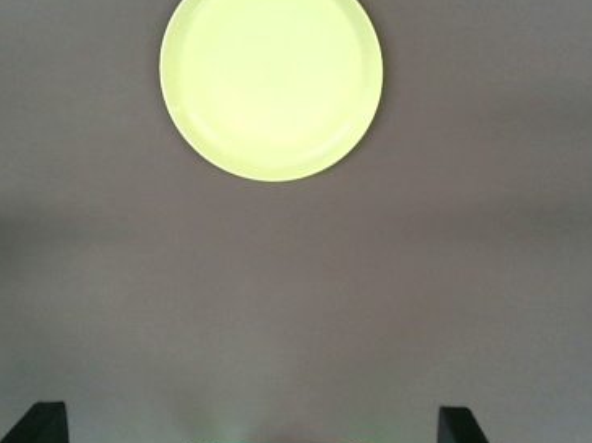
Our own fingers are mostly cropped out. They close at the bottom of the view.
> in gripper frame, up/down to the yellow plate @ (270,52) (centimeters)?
13.5 centimeters up
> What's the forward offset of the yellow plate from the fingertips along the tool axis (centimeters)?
About 38.4 centimeters
